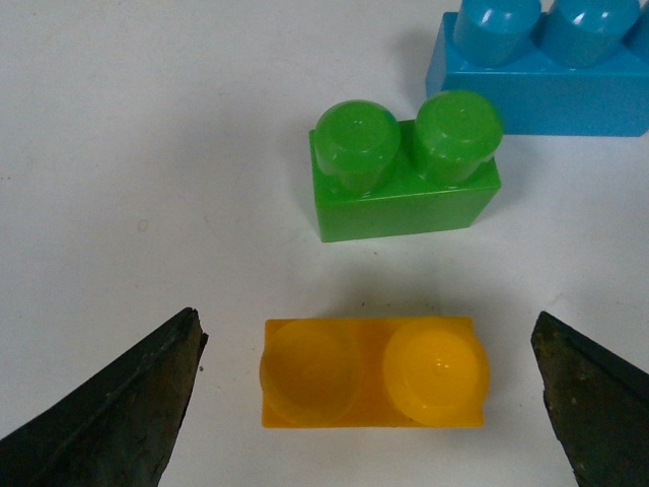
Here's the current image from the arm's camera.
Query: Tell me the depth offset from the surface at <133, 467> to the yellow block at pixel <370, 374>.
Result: The yellow block at pixel <370, 374> sits 38 mm further back.
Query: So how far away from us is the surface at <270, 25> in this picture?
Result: Approximately 213 mm.
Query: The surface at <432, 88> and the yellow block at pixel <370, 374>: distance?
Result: The distance is about 129 mm.
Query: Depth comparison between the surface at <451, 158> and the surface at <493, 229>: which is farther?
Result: I'd go with the surface at <493, 229>.
